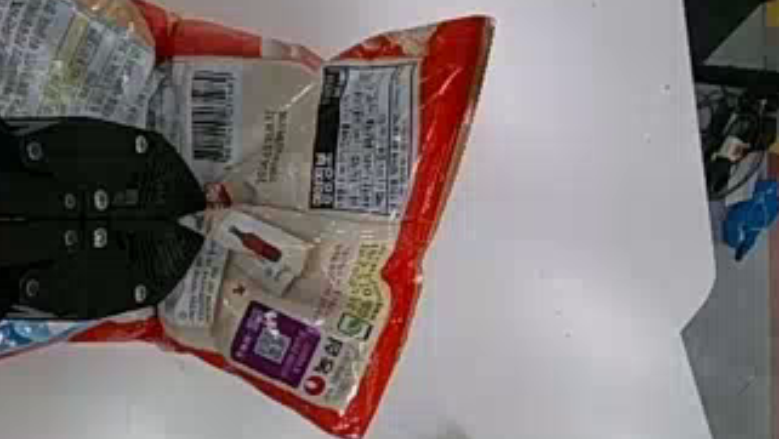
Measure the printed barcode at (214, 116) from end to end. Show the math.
Physical span ~ 3.7 cm
Endpoints: (214, 71), (214, 161)
Span in the image = 161 - 71 = 90 px
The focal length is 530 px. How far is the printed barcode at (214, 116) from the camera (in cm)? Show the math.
Depth = focal length * physical span / span in the image = 530 * 3.7 / 90 = 21.8 cm
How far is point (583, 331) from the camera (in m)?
0.493
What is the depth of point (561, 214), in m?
0.412
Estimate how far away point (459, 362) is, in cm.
41.1
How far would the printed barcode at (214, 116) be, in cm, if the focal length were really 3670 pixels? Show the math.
Depth = focal length * physical span / span in the image = 3670 * 3.7 / 90 = 150.9 cm
